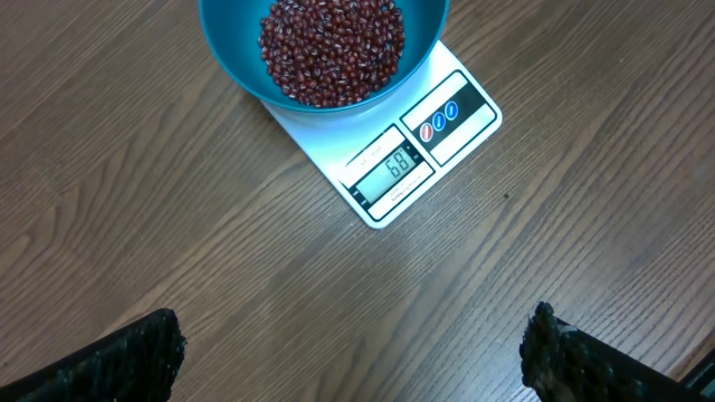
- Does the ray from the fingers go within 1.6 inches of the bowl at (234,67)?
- No.
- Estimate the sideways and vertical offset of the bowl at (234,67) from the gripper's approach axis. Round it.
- Shift 0.09 meters left and 0.05 meters up.
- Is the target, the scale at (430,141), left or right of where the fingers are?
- Right, I think.
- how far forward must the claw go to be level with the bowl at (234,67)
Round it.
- 0.20 meters in the pointing direction.
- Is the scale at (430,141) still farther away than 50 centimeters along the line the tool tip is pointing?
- No.
